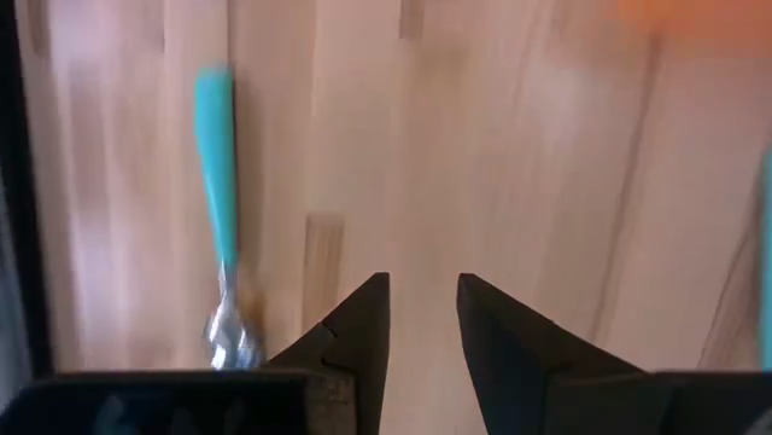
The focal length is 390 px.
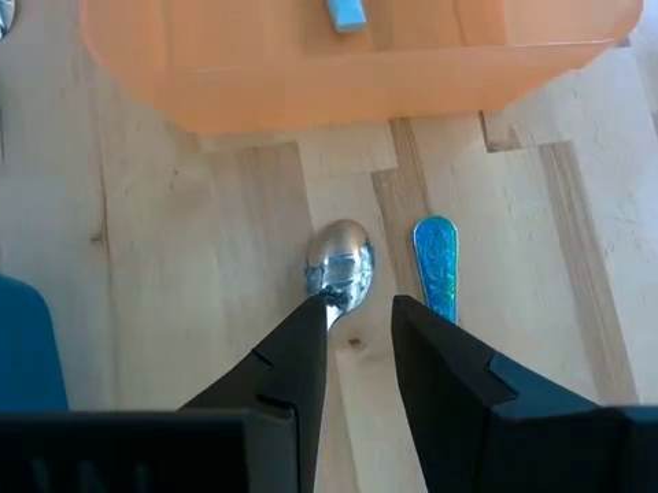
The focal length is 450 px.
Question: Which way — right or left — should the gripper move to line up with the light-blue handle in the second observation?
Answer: right

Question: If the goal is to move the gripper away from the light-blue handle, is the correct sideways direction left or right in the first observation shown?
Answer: right

